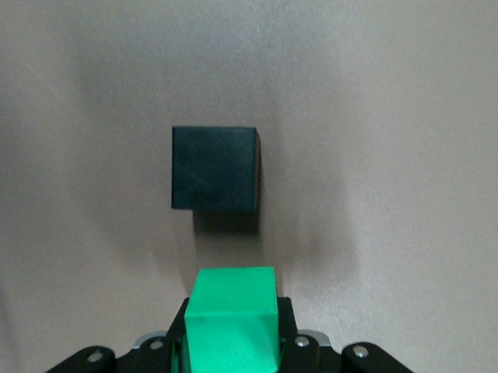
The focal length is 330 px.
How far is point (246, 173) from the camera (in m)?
0.134
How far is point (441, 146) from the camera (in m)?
0.162
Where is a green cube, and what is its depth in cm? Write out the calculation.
Pixel: (231, 315)
Edge pixels: (186, 329), (277, 326)
Size in pixels = √((277 - 186)² + (329 - 326)²) = 91 px
True size ≈ 3.3 cm
Distance from the camera = focal length × true size / size in pixels = 330 × 3.3 / 91 = 12.0 cm
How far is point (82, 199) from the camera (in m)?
0.174
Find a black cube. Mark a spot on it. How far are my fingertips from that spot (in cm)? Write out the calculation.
Where the fingertips would meet: pixel (237, 315), depth ≈ 16.4 cm
Black cube: pixel (216, 159), depth ≈ 13.4 cm
Ahead = object depth - fingertip depth = 13.4 - 16.4 = -3.0 cm
Right of the fingertips ≈ -0.6 cm
Down from the fingertips ≈ -7.4 cm
Total distance = √(ahead² + right² + down²) = √((-3.0)² + (-0.6)² + (-7.4)²) = 8.0 cm
